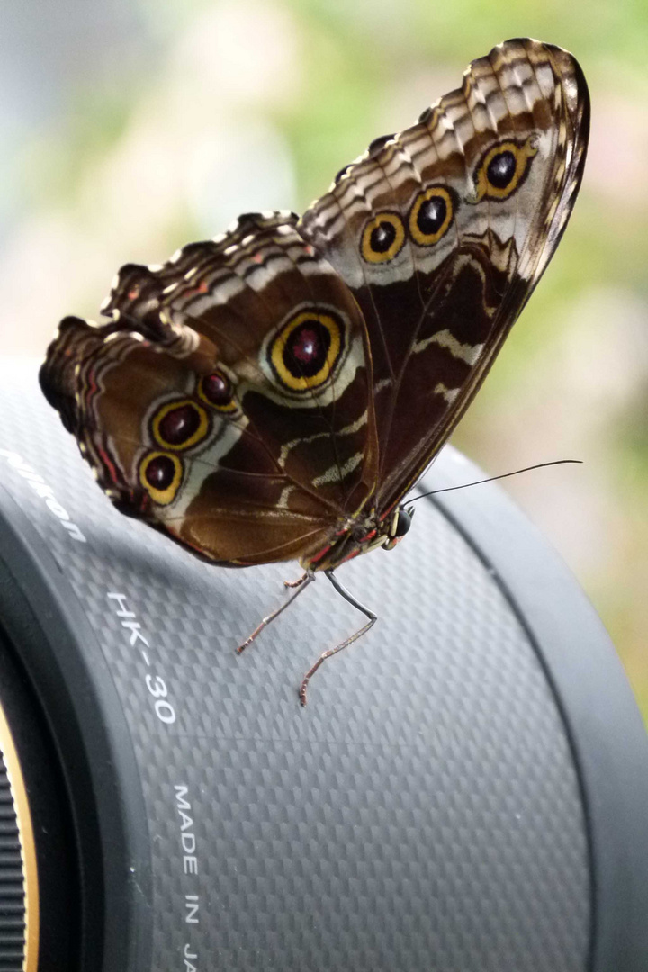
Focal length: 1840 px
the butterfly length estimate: 3 inches
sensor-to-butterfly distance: 9 inches
